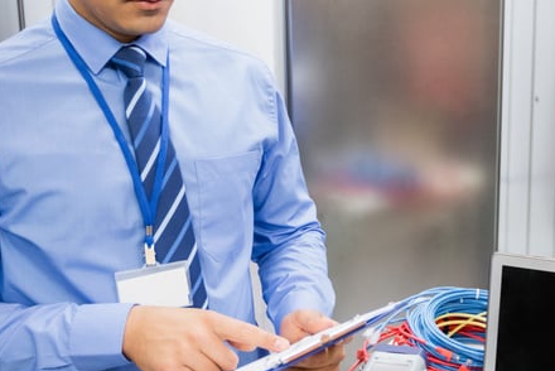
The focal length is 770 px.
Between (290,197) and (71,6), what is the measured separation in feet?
1.69

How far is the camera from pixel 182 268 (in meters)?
1.21

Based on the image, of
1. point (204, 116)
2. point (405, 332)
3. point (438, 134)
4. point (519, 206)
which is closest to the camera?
point (204, 116)

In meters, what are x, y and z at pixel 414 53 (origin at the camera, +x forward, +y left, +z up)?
(2.32, -0.42, 0.40)

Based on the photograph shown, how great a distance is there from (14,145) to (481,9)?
1612 mm

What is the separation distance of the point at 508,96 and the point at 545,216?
0.94 m

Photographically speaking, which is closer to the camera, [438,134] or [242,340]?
[242,340]

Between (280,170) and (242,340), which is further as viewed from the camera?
(280,170)

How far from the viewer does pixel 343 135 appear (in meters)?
2.37

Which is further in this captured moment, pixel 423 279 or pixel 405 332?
pixel 423 279

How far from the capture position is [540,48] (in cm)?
407

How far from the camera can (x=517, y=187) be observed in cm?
443

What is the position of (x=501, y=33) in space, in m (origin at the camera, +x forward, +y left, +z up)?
(2.36, -0.70, 0.48)

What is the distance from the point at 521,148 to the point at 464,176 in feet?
7.17

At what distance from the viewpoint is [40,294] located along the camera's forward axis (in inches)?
46.8

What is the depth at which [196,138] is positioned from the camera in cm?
129

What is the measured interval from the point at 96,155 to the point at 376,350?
0.87m

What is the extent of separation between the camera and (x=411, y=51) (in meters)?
2.31

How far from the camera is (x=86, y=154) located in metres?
1.18

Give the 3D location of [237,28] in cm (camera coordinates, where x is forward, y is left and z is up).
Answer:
(597, 30, 121)

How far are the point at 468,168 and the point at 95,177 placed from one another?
1533 mm

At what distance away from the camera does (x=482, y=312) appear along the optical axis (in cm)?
204

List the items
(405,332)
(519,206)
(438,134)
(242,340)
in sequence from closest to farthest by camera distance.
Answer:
1. (242,340)
2. (405,332)
3. (438,134)
4. (519,206)
